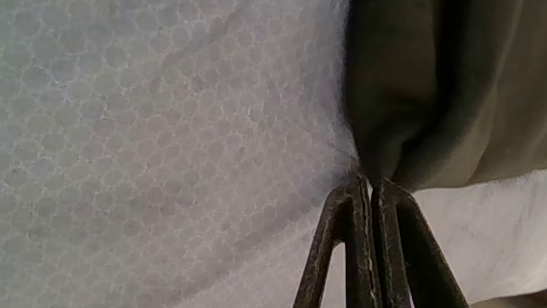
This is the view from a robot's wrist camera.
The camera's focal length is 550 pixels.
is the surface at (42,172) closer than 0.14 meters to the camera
nope
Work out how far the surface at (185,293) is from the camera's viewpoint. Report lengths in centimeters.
23.0 centimeters
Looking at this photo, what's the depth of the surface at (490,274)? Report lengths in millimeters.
566 millimeters
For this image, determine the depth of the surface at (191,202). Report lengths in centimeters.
21.5 centimeters
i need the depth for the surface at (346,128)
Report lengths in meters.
0.272 meters
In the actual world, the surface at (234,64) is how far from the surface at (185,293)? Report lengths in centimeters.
9.7 centimeters
